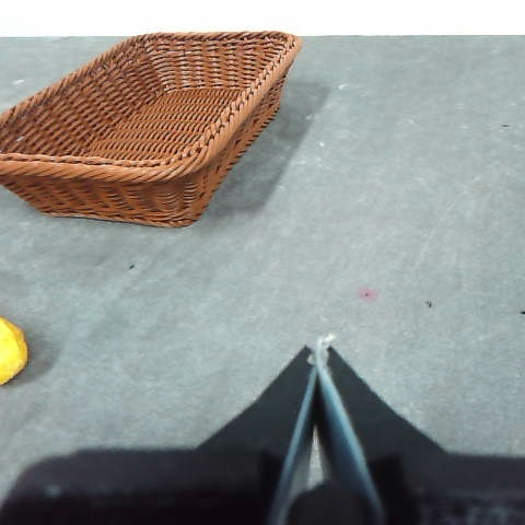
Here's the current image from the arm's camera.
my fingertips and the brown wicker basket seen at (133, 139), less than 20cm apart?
no

